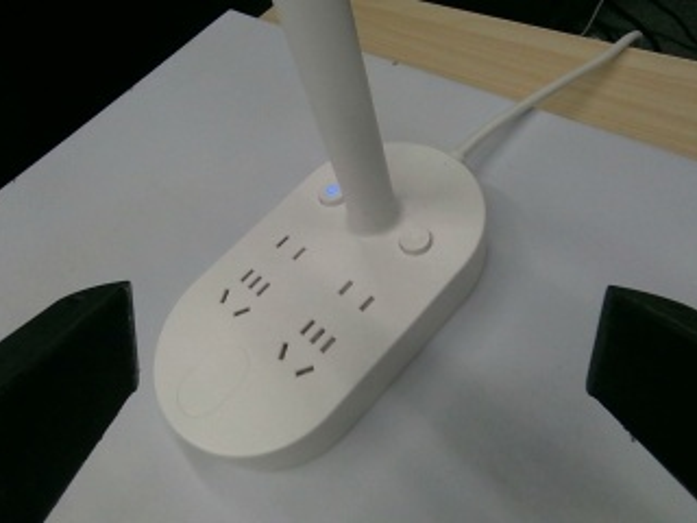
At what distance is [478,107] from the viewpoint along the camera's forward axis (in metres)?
0.293

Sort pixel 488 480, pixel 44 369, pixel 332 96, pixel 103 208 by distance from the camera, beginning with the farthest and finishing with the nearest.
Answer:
pixel 103 208, pixel 488 480, pixel 332 96, pixel 44 369

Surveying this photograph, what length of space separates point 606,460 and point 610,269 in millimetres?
83

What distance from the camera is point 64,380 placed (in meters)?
0.068

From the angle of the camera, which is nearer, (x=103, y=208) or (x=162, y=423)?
(x=162, y=423)

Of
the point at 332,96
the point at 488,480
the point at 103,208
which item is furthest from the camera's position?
the point at 103,208

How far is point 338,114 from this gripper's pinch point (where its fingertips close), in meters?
0.078

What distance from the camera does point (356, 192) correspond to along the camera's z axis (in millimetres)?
199

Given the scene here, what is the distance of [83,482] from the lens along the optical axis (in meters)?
0.219

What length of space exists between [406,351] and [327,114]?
0.103m

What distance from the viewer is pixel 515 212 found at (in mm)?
246

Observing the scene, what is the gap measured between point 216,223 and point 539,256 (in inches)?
7.25

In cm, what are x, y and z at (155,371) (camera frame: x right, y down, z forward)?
(-8.7, 5.0, 20.8)

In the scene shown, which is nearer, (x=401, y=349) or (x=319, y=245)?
(x=401, y=349)

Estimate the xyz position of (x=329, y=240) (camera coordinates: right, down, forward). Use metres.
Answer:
(-0.009, -0.010, 0.225)

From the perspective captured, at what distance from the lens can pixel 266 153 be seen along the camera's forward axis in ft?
1.037

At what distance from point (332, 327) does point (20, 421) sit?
145mm

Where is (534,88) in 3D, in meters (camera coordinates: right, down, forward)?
(0.121, -0.113, 0.317)

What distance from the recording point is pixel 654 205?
0.230m

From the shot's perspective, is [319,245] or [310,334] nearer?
[310,334]

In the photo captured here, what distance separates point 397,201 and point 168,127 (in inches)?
8.87

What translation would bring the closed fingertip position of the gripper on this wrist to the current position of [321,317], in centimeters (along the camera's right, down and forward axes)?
(-1.2, 1.7, 9.1)

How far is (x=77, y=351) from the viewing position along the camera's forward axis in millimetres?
71

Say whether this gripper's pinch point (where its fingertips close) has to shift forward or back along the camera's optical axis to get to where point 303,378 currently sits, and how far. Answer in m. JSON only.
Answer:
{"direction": "forward", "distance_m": 0.077}

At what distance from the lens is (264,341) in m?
0.203

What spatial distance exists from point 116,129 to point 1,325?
17.9 centimetres

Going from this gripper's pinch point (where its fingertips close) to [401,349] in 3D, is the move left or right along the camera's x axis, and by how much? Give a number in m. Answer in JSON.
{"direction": "right", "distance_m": 0.022}
